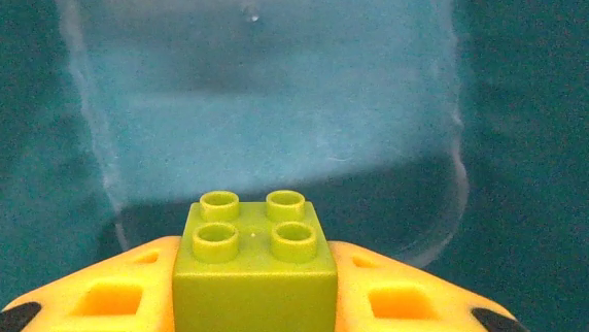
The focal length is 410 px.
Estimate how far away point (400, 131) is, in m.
0.150
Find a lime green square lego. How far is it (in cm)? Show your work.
Pixel: (253, 304)
Edge pixels: (173, 280), (335, 277)
Size in the image = sqrt((335 - 173)^2 + (280 - 277)^2) = 162 px
True size ≈ 3.0 cm
Depth = focal length * true size / size in the image = 410 * 3.0 / 162 = 7.6 cm
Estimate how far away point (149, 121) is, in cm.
15.4
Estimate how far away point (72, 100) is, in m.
0.149
